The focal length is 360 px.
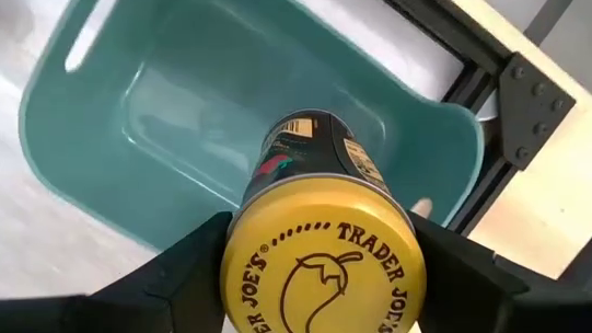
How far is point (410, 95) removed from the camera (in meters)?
0.209

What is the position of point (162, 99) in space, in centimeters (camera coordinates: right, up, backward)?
(-8.9, 4.5, -23.3)

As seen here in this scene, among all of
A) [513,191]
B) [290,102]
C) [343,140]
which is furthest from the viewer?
[513,191]

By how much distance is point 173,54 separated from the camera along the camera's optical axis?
0.748 feet

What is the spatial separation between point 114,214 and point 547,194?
318 mm

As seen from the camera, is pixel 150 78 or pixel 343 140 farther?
pixel 150 78

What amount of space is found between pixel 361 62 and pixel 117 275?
0.759ft

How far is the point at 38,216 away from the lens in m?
0.244

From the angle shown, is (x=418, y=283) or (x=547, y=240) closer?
(x=418, y=283)

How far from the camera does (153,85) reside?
231 millimetres

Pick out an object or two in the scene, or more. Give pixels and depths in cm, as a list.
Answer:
- teal tray [180, 110]: 23.6 cm
- yellow-lidded jar [322, 279]: 8.0 cm

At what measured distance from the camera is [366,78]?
225mm

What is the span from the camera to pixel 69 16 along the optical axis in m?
0.148

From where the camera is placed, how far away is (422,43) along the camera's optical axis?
0.253 metres

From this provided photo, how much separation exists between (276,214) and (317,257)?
0.014m

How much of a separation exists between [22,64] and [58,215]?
0.344 ft

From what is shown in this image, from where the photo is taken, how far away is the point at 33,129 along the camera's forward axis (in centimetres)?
15.9

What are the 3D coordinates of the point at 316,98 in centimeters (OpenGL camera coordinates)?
(1.4, 4.7, -24.6)
